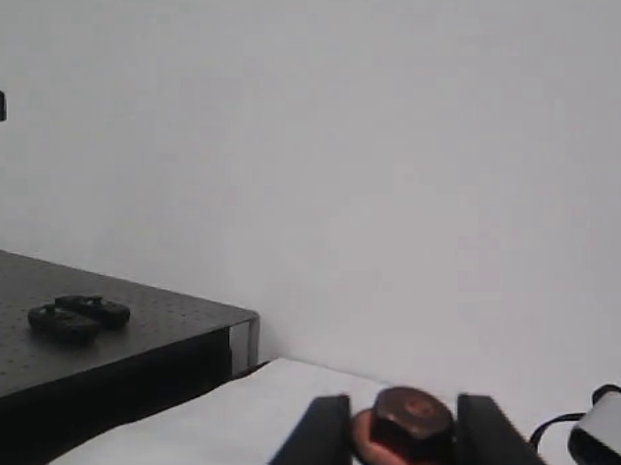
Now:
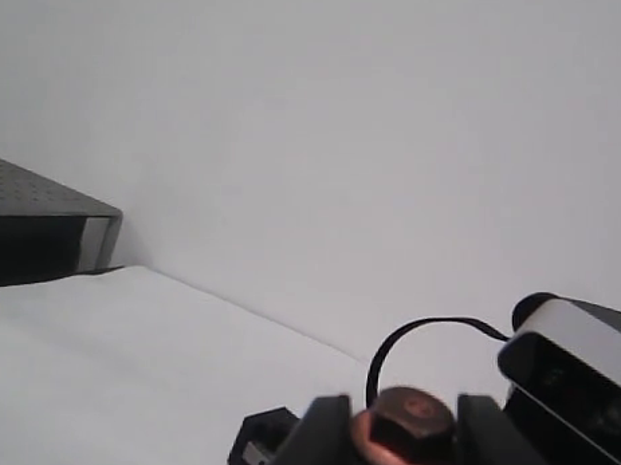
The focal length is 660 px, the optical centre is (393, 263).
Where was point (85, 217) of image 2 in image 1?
[228, 327]
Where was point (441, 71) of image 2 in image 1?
[502, 123]
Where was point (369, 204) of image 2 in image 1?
[464, 262]
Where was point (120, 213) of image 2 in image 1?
[256, 315]
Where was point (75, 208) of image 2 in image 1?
[218, 321]
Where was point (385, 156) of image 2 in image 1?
[468, 214]
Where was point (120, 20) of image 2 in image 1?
[221, 151]
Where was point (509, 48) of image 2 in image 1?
[562, 85]
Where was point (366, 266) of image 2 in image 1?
[475, 320]
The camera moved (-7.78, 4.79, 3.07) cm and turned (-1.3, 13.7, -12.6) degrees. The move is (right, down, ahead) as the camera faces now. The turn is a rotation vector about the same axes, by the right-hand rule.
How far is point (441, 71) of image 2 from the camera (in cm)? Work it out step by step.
In image 1: (502, 123)
Lens distortion: small
Corrected for the turn = (502, 123) rotated by (1.3, -13.7, 12.6) degrees = (374, 119)
Parallax in x = 374 - 441 = -67 px
Pixels from centre = 374 - 393 = -19 px
Depth = (focal length * move right - pixels from centre * move ahead) / parallax = (660 * (-7.78) - (-19) * 3.07) / (-67) = (-5134.8 - (-58.33)) / (-67) = -5076.47 / (-67) = 75.8 cm
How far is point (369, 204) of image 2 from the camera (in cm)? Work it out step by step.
In image 1: (464, 262)
Lens distortion: small
Corrected for the turn = (464, 262) rotated by (1.3, -13.7, 12.6) degrees = (307, 245)
Parallax in x = 307 - 369 = -62 px
Pixels from centre = 307 - 393 = -86 px
Depth = (focal length * move right - pixels from centre * move ahead) / parallax = (660 * (-7.78) - (-86) * 3.07) / (-62) = (-5134.8 - (-264.02)) / (-62) = -4870.78 / (-62) = 78.6 cm
